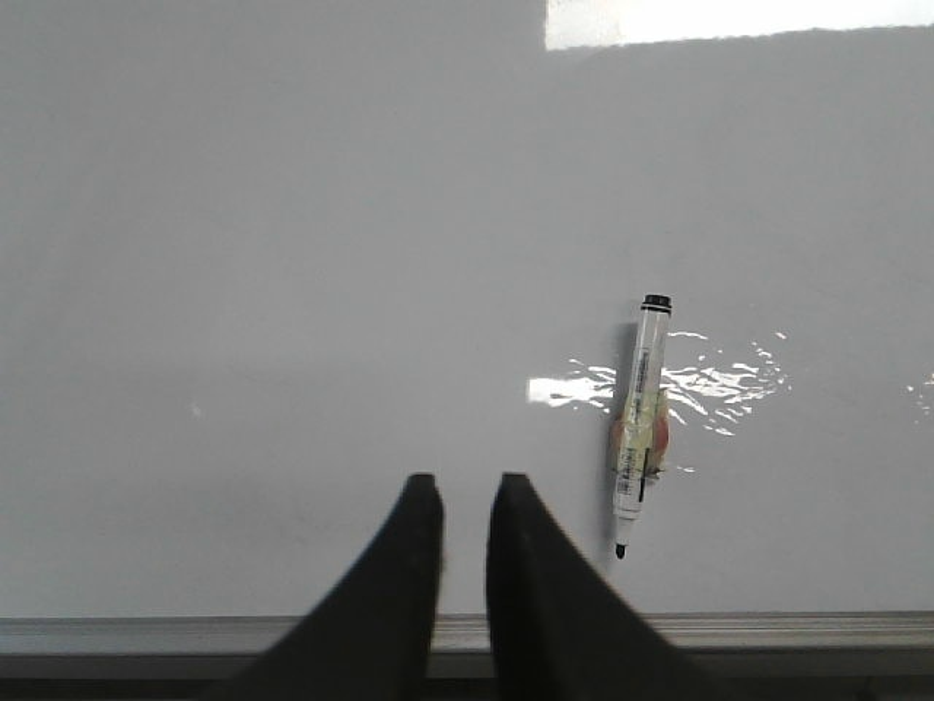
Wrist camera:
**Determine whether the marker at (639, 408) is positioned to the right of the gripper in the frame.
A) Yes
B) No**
A

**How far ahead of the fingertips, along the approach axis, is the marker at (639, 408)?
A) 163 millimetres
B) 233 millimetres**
B

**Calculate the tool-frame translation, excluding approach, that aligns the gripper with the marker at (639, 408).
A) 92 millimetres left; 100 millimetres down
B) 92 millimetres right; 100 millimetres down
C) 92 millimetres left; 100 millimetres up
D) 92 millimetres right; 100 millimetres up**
B

